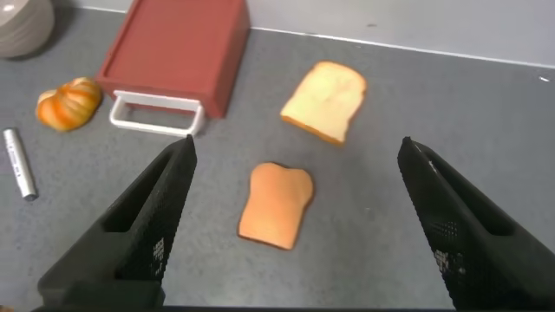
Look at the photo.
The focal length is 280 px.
[request] The spot occupied by the brown toast slice at (275, 205) is where the white bread slice at (327, 102) needs to end up; what move in the camera's left/right, up/down and forward/back directions gets it there? Give it in centimetres.
[reply] Left by 8.4cm, then down by 15.7cm, then back by 5.6cm
[request] Is the brown toast slice at (275, 205) narrow enough for the robot's fingers, which open to 10cm?
[reply] Yes
[request] Is the white bread slice at (327, 102) thinner than 6.3cm across?
[reply] No
